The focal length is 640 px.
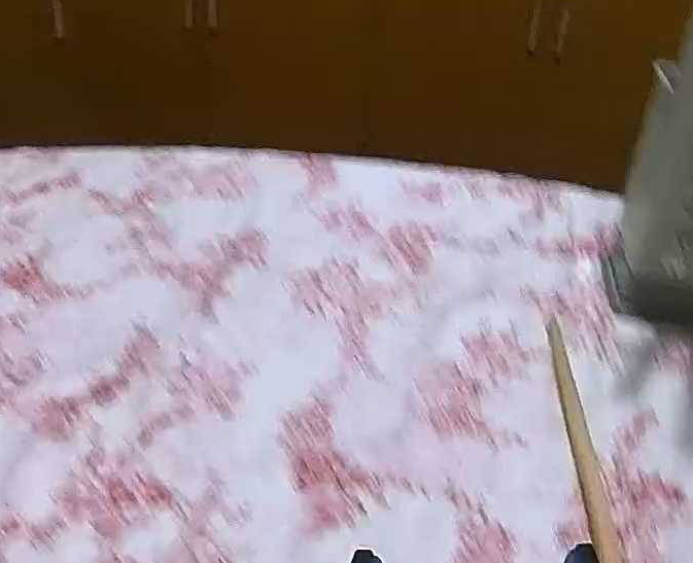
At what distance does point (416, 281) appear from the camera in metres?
0.29

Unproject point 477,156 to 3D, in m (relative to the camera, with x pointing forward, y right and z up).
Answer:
(1.452, 0.294, 0.297)

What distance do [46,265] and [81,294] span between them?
0.04m

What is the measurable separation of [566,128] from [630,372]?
4.094ft

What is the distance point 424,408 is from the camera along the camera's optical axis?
224mm

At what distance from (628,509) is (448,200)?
209 mm

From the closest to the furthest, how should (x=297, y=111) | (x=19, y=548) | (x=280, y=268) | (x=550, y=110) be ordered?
(x=19, y=548) → (x=280, y=268) → (x=550, y=110) → (x=297, y=111)

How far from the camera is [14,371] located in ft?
0.78

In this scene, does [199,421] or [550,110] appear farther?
[550,110]

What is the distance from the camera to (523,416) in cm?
22.0

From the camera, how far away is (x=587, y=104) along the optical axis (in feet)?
4.33

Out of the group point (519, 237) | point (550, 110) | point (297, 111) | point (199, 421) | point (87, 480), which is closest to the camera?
point (87, 480)

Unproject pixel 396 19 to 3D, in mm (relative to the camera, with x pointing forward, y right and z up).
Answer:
(1308, 85, 577)

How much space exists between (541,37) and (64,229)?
1.19 metres

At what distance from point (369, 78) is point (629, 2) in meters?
0.59

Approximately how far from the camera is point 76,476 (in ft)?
0.65

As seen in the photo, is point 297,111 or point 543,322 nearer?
point 543,322

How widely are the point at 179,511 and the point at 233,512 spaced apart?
0.058ft

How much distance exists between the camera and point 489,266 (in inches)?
11.80

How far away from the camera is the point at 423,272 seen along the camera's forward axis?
0.29 m

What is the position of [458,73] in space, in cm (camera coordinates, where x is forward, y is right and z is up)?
(135.1, 22.9, 46.8)

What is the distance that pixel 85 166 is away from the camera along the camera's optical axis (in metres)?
0.39
